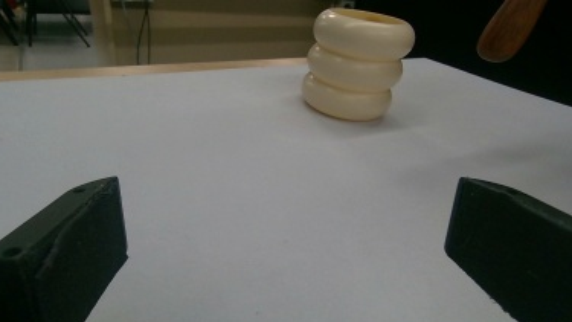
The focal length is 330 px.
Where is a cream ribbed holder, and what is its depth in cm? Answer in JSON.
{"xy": [363, 38], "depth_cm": 31.6}
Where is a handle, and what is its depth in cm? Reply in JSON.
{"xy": [511, 25], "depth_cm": 25.3}
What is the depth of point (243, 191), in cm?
24.2
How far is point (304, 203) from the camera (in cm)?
23.8
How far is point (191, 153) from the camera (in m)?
0.276
